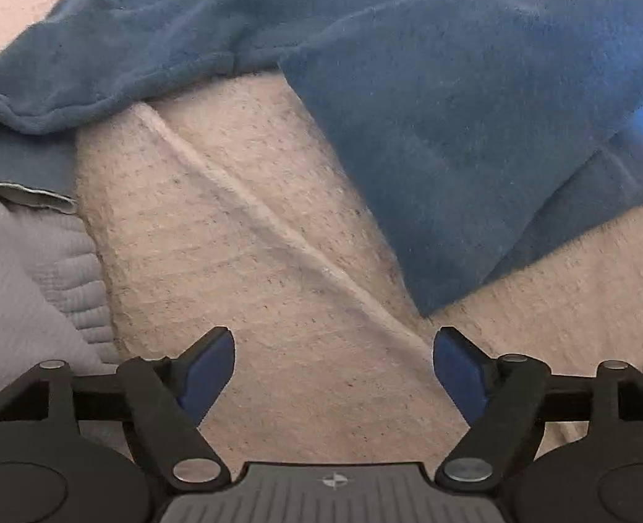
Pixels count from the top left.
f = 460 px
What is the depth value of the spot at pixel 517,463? Looks like 6.7cm.
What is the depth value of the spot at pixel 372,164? Looks like 17.7cm.
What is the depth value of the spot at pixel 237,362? Looks like 15.6cm.
